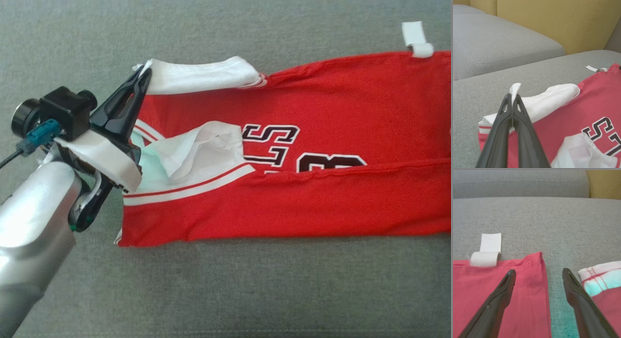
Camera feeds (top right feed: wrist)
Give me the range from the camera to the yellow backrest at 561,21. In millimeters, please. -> Approximately 729 mm
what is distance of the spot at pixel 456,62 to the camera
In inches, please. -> Approximately 19 in
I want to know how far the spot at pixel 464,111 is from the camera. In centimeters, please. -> Approximately 18 cm
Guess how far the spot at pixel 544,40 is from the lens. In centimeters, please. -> Approximately 67 cm
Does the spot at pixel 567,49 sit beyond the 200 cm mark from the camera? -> No
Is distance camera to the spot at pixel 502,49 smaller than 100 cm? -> Yes
